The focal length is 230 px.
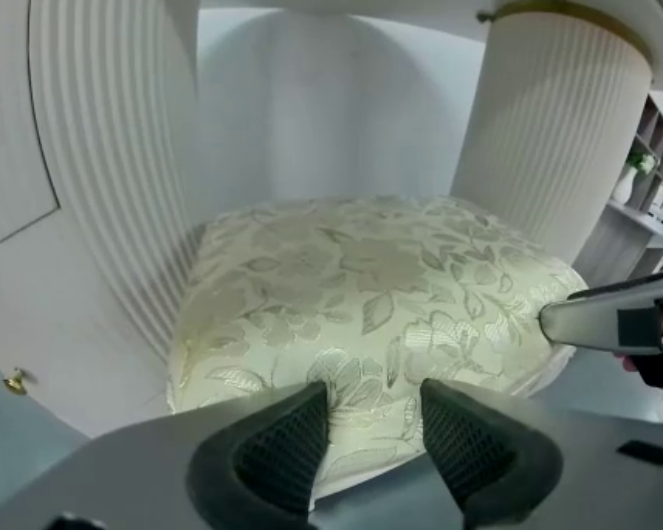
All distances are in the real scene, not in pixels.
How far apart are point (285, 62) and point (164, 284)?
52.2 cm

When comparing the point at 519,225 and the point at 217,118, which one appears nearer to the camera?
the point at 519,225

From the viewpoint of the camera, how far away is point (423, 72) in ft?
1.54

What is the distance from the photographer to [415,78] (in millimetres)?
479

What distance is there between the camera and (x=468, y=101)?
52.1 centimetres

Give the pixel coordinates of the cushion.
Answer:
(374, 285)

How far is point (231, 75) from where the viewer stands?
0.44 metres

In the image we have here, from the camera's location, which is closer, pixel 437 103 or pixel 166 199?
pixel 166 199

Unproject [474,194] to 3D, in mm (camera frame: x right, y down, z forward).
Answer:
(232, -120, 329)

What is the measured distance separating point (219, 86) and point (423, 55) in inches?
19.47

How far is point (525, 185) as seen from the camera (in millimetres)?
248

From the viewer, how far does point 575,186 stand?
0.20 m

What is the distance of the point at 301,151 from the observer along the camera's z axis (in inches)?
22.23

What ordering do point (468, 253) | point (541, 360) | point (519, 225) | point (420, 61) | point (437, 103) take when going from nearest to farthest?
point (541, 360), point (468, 253), point (519, 225), point (420, 61), point (437, 103)

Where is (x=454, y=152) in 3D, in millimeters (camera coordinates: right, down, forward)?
(366, -353, 612)

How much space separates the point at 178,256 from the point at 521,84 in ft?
1.51

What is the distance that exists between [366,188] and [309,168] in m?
0.17

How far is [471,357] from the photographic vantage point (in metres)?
0.11
